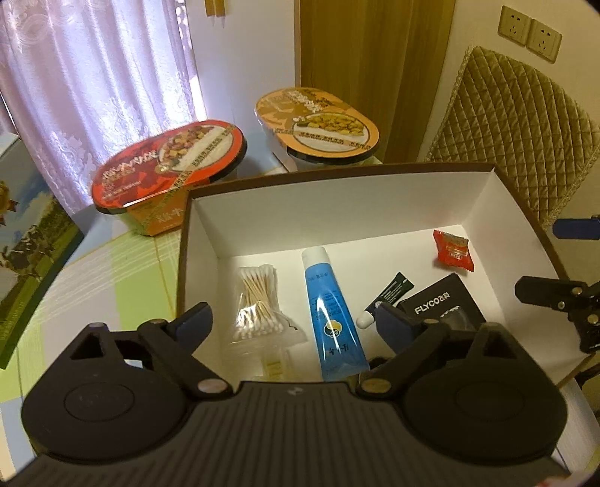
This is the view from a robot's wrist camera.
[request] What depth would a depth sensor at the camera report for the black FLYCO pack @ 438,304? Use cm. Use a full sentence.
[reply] The distance from the camera to the black FLYCO pack @ 438,304 is 23.4 cm.
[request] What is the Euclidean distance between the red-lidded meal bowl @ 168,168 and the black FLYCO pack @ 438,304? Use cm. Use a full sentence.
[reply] The estimated distance from the black FLYCO pack @ 438,304 to the red-lidded meal bowl @ 168,168 is 31.4 cm.
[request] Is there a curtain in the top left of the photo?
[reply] Yes, a pale lacy one.
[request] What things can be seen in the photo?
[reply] There is an open box holding a bag of cotton swabs, a blue tube, a small red packet and a black FLYCO pack, with two lidded food bowls behind it, a curtain, a quilted cover, wall sockets and black gripper parts around it.
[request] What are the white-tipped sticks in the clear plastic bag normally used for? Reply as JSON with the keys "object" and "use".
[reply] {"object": "cotton swabs", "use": "cleaning small areas or applying creams and makeup"}
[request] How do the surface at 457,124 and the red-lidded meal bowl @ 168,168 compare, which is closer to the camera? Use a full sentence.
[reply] Comparing the surface at 457,124 and the red-lidded meal bowl @ 168,168, the smaller distance from the camera belongs to the red-lidded meal bowl @ 168,168.
